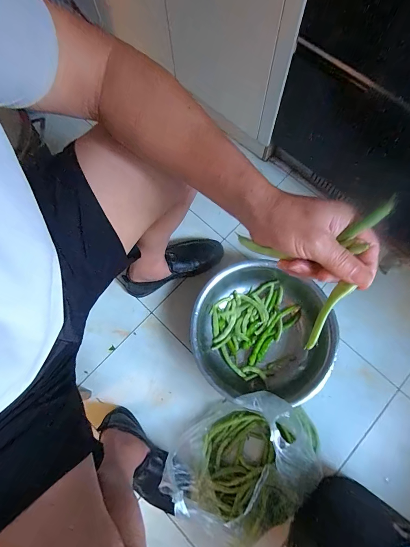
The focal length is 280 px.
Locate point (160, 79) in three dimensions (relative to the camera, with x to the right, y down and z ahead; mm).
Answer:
(-47, -206, 299)

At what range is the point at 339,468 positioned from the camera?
669mm

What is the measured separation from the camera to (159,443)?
0.666 metres

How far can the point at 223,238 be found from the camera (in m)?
0.837

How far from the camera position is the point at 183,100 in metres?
0.303

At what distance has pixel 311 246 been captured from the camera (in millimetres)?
268

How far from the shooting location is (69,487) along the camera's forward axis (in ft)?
1.207

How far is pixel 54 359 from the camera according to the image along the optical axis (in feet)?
1.376

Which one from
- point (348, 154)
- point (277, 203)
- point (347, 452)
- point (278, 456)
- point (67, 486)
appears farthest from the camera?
point (347, 452)

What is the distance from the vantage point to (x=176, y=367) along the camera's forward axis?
0.747 metres

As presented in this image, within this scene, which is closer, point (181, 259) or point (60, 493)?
point (60, 493)

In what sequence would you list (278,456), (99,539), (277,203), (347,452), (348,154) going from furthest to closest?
(347,452) > (348,154) > (278,456) > (99,539) > (277,203)

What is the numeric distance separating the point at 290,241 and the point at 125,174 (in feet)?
0.812

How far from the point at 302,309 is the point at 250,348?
17.3 cm

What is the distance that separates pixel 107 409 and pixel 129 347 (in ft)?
0.519

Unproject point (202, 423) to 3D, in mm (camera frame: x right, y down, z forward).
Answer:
(-5, 365, 680)

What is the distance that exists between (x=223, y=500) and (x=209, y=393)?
21.8 cm

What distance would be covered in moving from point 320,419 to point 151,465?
423 millimetres

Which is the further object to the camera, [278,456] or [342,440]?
[342,440]

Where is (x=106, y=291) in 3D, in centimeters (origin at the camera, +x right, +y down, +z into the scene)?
(-27.6, 5.0, 78.1)

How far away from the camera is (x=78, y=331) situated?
1.462 ft

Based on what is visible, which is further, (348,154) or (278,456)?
(348,154)

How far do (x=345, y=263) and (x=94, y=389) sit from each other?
69.0 cm
